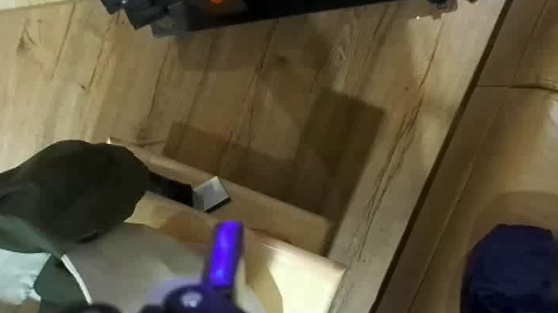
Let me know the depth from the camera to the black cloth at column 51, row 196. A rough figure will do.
61 cm
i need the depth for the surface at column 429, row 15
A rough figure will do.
129 cm
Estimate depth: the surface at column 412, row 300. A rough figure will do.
105 cm
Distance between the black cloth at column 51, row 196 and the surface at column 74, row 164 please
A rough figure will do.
7 cm
